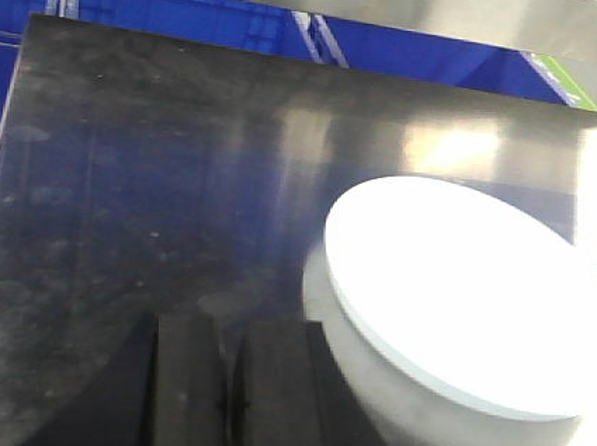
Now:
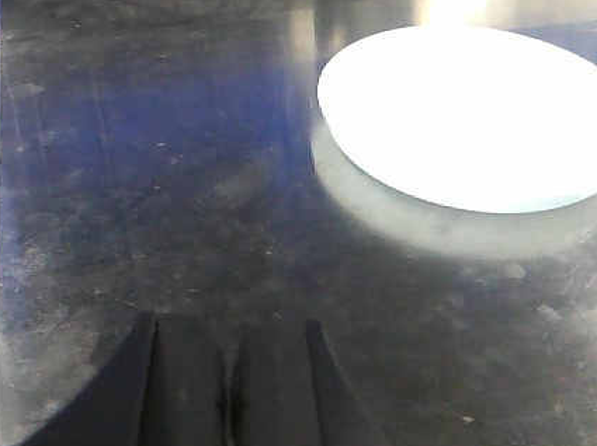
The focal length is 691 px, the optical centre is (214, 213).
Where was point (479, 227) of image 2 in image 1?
[456, 422]
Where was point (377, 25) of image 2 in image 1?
[393, 160]
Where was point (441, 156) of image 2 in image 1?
[433, 331]
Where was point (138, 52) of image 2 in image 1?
[153, 122]
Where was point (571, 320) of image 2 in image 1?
out of view
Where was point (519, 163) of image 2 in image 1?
[507, 359]
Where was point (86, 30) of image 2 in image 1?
[107, 82]
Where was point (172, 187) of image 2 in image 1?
[155, 287]
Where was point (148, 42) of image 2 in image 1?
[166, 114]
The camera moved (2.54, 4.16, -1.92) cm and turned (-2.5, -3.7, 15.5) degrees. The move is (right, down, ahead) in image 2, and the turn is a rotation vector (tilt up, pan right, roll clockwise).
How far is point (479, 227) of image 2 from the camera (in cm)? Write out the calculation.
Same point in image 1: (456, 422)
Lens distortion: small
Corrected for the turn = (456, 422) rotated by (2.5, 3.7, -15.5) degrees = (548, 316)
Shift in y = 316 - 227 = 89 px
Pixels from centre = 316 - 213 = 103 px
Depth = (focal length · move down - pixels from centre · move ahead) / shift = (691 · 4.16 - 103 · (-1.92)) / 89 = (2874.56 - (-197.76)) / 89 = 3072.32 / 89 = 34.5 cm
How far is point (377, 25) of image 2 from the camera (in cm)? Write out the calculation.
Same point in image 1: (393, 160)
Lens distortion: small
Corrected for the turn = (393, 160) rotated by (2.5, 3.7, -15.5) degrees = (417, 75)
Shift in y = 75 - 25 = 50 px
Pixels from centre = 75 - 213 = -138 px
Depth = (focal length · move down - pixels from centre · move ahead) / shift = (691 · 4.16 - (-138) · (-1.92)) / 50 = (2874.56 - 264.96) / 50 = 2609.6 / 50 = 52.2 cm
